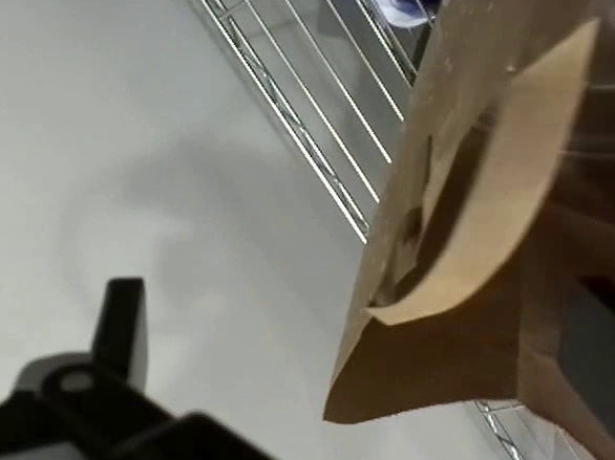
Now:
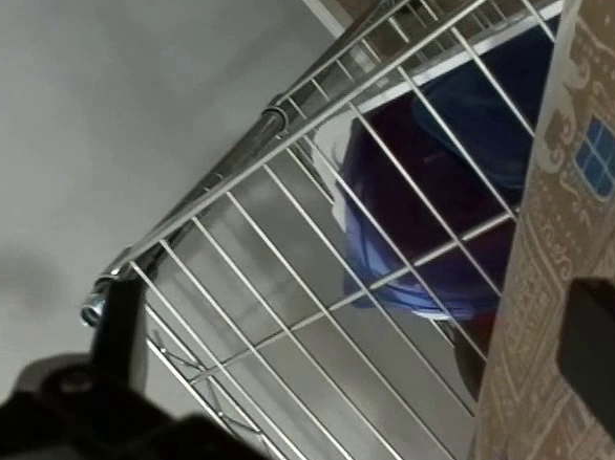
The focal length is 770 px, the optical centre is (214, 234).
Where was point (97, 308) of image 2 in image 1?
out of view
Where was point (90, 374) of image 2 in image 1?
on the gripper
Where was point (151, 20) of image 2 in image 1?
out of view
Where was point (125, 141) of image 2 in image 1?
out of view
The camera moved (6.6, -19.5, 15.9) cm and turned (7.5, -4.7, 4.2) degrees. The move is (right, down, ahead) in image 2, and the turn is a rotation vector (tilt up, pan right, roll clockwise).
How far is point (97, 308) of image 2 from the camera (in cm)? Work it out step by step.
Same point in image 1: out of view, so can't triangulate
Depth by eye ≈ 47.0 cm
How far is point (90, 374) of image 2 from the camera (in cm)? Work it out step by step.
Same point in image 1: it moves with the camera, so can't triangulate
Depth by eye ≈ 11.7 cm
